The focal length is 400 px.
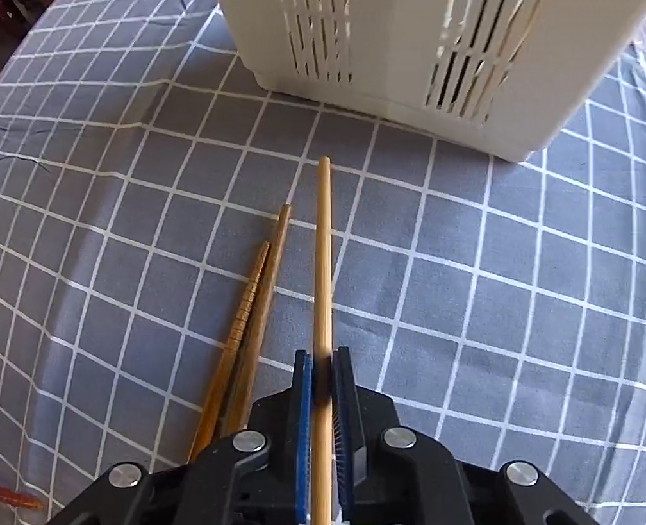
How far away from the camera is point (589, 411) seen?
0.126m

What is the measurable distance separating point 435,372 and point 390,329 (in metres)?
0.023

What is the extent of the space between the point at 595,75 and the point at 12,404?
0.911ft

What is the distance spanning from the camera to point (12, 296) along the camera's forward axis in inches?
6.27

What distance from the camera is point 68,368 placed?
14.8 centimetres

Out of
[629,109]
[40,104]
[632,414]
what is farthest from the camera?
[40,104]

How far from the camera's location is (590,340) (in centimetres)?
13.3

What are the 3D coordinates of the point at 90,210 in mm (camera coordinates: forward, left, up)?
(165, 112, 25)

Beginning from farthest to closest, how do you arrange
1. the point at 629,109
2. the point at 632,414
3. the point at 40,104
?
the point at 40,104, the point at 629,109, the point at 632,414

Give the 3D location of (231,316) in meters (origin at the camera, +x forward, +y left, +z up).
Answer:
(0.148, 0.035, -0.021)

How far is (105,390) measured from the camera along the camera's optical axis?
0.144 metres

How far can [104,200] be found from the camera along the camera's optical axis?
16.6 centimetres

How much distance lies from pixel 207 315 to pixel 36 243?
108mm

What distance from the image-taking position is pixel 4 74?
0.207 metres

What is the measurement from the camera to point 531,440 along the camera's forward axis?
0.416 feet

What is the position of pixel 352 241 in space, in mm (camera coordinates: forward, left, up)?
(151, -11, 8)

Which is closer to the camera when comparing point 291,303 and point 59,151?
point 291,303

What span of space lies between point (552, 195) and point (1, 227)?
0.933ft

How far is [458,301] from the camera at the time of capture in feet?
0.466

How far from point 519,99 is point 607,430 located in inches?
5.36

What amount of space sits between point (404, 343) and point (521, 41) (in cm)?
10.9
